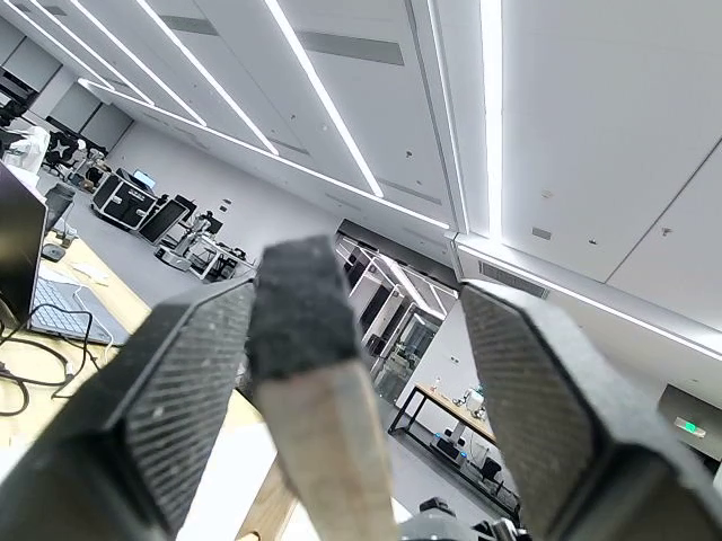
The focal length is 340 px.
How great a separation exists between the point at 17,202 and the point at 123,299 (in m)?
0.507

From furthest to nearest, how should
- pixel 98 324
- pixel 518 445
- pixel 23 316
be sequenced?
pixel 98 324
pixel 23 316
pixel 518 445

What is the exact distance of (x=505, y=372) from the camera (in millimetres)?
76

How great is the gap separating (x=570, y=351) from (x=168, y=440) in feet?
0.237

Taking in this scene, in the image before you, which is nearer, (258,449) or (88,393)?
(88,393)

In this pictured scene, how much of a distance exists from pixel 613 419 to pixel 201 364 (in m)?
0.071

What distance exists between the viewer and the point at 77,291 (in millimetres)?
940

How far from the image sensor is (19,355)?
57.3 cm

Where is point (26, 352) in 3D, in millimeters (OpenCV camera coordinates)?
(-577, 128, 592)

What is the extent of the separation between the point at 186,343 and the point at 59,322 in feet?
2.920

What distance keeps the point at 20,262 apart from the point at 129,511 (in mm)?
865

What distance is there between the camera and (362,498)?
61 mm

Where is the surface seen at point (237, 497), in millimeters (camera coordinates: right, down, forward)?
(-194, 352, 552)

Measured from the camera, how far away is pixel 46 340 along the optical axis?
65.6 centimetres

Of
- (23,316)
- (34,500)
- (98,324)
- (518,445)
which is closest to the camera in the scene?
(34,500)

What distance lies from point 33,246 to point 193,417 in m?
0.813

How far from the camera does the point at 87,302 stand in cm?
91.0

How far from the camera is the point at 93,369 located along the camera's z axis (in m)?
0.666

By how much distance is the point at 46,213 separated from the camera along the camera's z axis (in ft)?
2.044

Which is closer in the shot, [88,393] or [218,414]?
[88,393]

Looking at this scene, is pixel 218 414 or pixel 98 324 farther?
pixel 98 324

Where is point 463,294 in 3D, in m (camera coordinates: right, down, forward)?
(0.030, 0.004, 0.098)

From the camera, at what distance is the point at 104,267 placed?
4.359 ft
